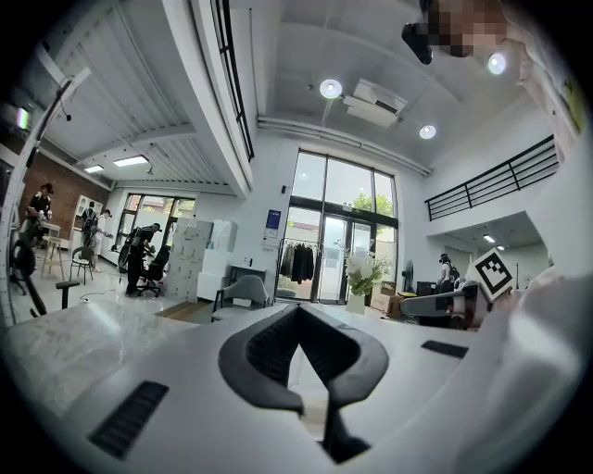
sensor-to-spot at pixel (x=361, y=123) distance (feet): 12
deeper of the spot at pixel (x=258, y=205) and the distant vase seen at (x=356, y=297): spot at pixel (x=258, y=205)
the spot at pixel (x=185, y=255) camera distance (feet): 8
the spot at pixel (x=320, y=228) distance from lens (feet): 12
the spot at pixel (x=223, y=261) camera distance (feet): 8
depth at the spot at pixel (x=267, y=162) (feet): 12
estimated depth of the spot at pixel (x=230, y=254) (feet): 9
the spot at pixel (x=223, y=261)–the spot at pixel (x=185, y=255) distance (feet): 3
